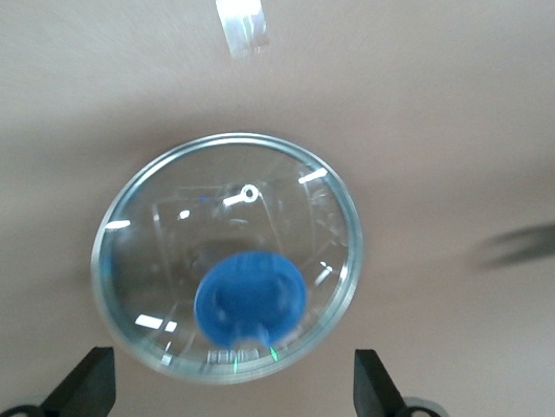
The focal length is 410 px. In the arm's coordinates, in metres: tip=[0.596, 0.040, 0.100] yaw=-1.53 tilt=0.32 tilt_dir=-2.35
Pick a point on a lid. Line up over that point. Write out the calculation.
Lid: at (229, 246)
Where the gripper would land: (208, 249)
Offset right in the image ~ 0.014 m
Offset up in the image ~ 0.000 m
Image right, in the arm's axes = (cos(yaw), sin(yaw)) = (cos(-1.53), sin(-1.53)) = (0.041, -0.999)
Image up, in the arm's axes = (-sin(yaw), cos(yaw)) = (0.999, 0.041)
Move = offset right * image right + offset up * image up = 0.014 * (0.041, -0.999) + 0.000 * (0.999, 0.041) = (0.001, -0.014) m
Target = tip + move = (0.596, 0.040) + (0.001, -0.014) = (0.597, 0.026) m
Distance to move = sqrt(0.001**2 + (-0.014)**2) = 0.014 m
Lined up before the move (within 0.02 m)? 0.014 < 0.02, so yes
